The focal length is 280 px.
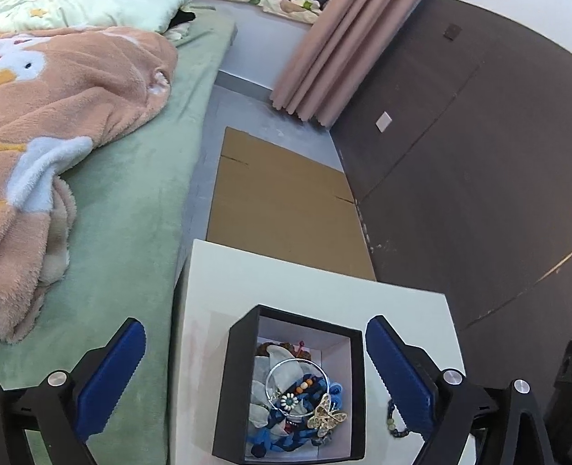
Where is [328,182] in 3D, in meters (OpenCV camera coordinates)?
(0.216, -0.253, 1.403)

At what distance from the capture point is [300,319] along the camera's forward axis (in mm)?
218

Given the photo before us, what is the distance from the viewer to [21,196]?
0.144 m

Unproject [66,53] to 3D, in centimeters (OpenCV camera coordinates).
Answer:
(-27.7, -24.3, 22.8)

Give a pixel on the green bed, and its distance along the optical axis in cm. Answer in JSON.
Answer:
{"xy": [133, 203], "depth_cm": 27.0}

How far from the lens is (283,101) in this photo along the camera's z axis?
1.506 m

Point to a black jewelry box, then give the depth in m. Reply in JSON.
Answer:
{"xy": [291, 389], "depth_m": 0.200}

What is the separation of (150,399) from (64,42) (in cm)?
45.1

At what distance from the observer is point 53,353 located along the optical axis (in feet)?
0.484

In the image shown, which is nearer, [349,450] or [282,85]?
[349,450]

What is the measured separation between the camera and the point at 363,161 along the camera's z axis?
1.418 m

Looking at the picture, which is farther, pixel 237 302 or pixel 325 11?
pixel 325 11

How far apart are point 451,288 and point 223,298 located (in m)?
0.820

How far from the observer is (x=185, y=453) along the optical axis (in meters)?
0.156

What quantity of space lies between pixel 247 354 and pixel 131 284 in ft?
0.405

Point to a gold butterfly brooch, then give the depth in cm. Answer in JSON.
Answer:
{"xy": [328, 417], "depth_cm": 19.1}

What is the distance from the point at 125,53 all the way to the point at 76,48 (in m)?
0.087

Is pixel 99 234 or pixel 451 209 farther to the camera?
pixel 451 209

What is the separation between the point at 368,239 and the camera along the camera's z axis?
1239mm

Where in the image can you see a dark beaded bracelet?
(390, 421)

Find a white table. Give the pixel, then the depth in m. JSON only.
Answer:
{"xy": [406, 309], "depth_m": 0.387}

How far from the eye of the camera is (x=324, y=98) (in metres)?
1.524
